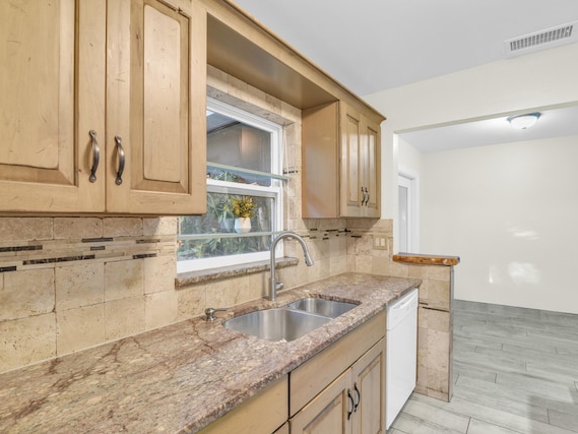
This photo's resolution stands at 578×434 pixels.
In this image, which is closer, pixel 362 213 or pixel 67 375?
pixel 67 375

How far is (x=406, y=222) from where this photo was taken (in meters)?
4.48

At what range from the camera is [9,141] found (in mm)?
713

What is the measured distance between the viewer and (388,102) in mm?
2588

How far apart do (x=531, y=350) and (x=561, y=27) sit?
2960 mm

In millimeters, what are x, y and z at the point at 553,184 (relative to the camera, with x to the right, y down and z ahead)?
(3437, -422, 3835)

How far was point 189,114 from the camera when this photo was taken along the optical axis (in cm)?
107

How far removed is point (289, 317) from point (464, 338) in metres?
2.73

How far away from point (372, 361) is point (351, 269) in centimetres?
117

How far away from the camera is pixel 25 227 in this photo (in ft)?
3.26

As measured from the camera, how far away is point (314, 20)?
66.7 inches

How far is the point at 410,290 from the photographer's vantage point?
7.13 feet

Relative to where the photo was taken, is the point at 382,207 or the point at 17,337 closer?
the point at 17,337

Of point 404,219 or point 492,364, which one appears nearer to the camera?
point 492,364

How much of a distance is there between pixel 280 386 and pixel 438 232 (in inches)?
171

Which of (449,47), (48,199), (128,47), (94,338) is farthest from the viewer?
(449,47)

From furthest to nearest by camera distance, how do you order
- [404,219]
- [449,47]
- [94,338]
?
[404,219]
[449,47]
[94,338]

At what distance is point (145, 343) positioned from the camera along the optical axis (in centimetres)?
117

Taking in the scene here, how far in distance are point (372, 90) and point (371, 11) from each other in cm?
105

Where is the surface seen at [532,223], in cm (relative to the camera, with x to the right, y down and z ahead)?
(326, 8, 395)

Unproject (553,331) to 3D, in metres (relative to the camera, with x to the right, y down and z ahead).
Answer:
(3.13, 1.36, 3.50)

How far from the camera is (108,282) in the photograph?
1.17 metres

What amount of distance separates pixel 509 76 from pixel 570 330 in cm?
328
